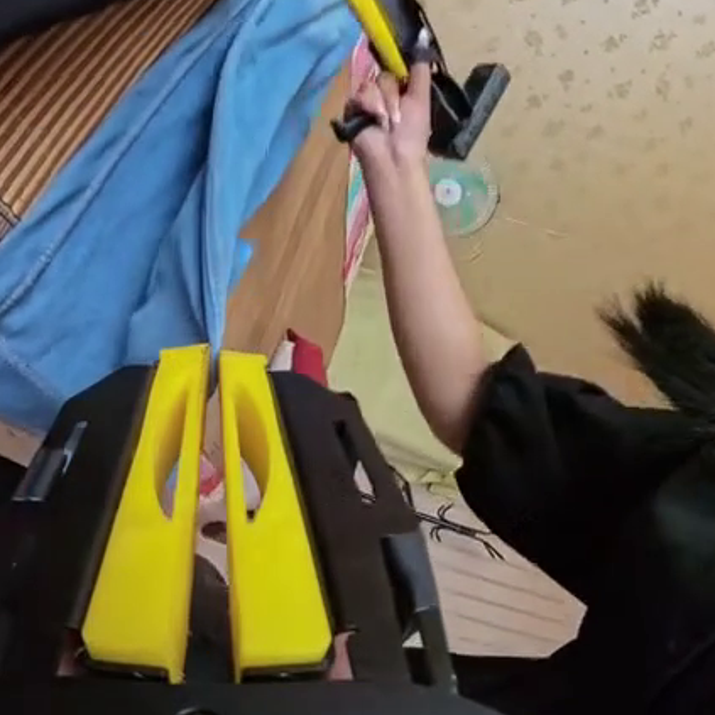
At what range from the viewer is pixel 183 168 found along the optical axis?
352 mm

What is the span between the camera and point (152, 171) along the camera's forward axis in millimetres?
323

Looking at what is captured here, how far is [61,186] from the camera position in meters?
0.242

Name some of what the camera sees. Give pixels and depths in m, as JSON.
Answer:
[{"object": "jeans", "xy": [146, 212], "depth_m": 0.331}]

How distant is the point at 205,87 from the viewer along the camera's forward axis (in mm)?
340

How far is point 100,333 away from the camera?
0.311 m

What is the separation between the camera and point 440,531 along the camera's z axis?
8.293 ft
